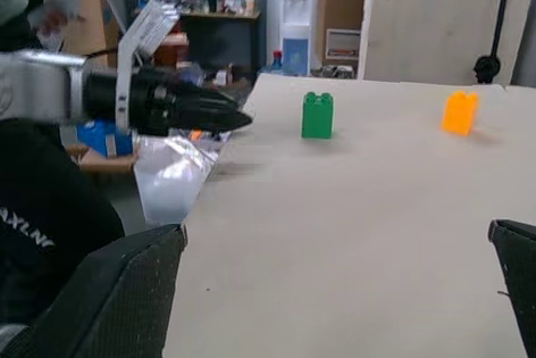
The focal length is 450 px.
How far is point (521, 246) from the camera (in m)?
0.091
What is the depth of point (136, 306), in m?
0.075
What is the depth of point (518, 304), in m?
0.093
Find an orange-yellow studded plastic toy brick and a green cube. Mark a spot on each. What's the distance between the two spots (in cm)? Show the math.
Orange-yellow studded plastic toy brick: at (461, 106), depth ≈ 52.1 cm
Green cube: at (318, 109), depth ≈ 47.0 cm
Difference in the image plane ≈ 16.7 cm
Depth difference = 52.1 - 47.0 = 5.1 cm
Straight-line distance = sqrt(difference in the image plane^2 + depth difference^2) = sqrt(16.7^2 + 5.1^2) = 17.5 cm
